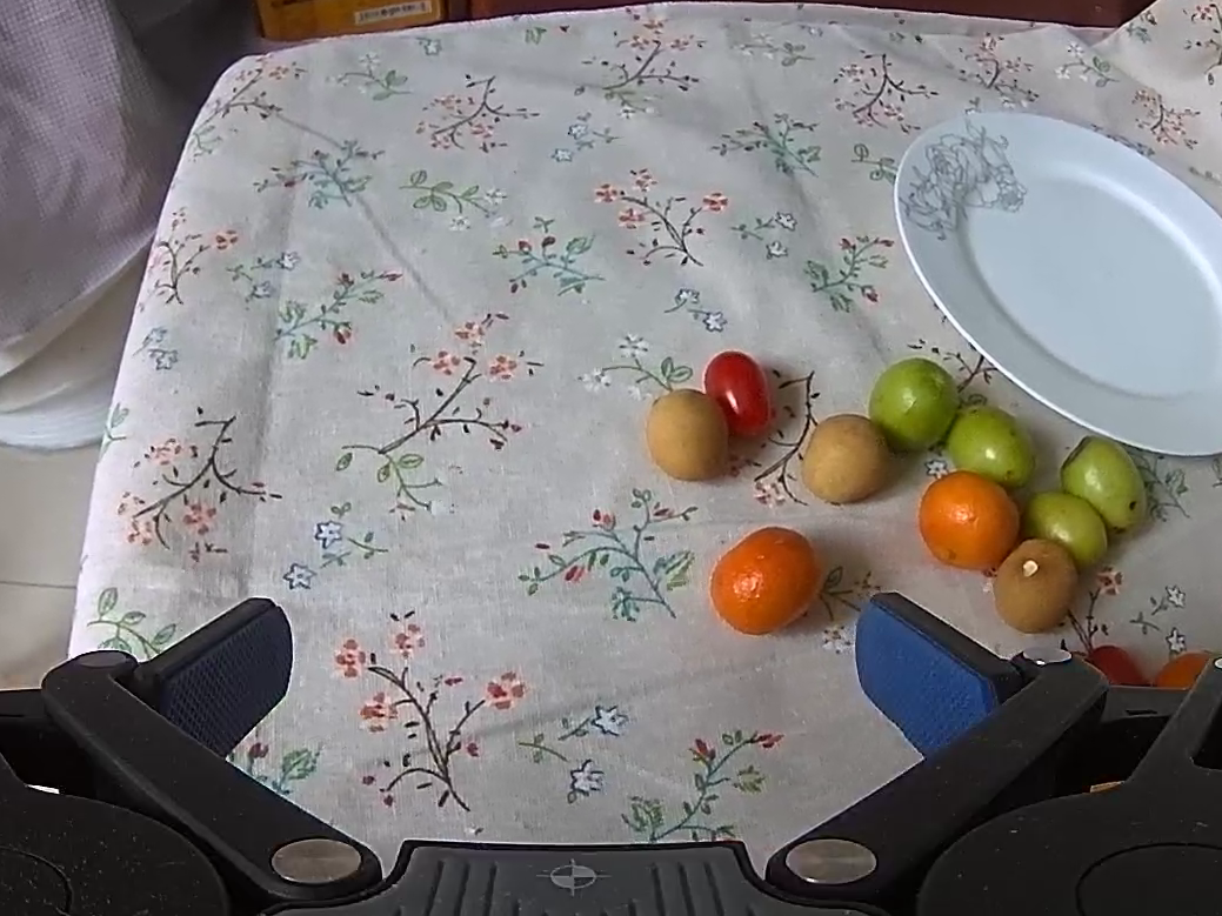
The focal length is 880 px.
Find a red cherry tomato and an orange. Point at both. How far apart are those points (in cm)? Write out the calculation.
Red cherry tomato: pixel (734, 380), depth ≈ 28.7 cm
Orange: pixel (766, 581), depth ≈ 23.3 cm
Difference across the image ≈ 5.6 cm
Depth difference = 28.7 - 23.3 = 5.4 cm
Distance = sqrt(difference across the image^2 + depth difference^2) = sqrt(5.6^2 + 5.4^2) = 7.8 cm
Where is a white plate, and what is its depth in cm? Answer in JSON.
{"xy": [1093, 279], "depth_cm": 33.9}
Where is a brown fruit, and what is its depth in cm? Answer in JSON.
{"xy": [1034, 587], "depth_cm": 23.5}
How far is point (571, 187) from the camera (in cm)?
36.6
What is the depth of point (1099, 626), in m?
0.25
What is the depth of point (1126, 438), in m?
0.28
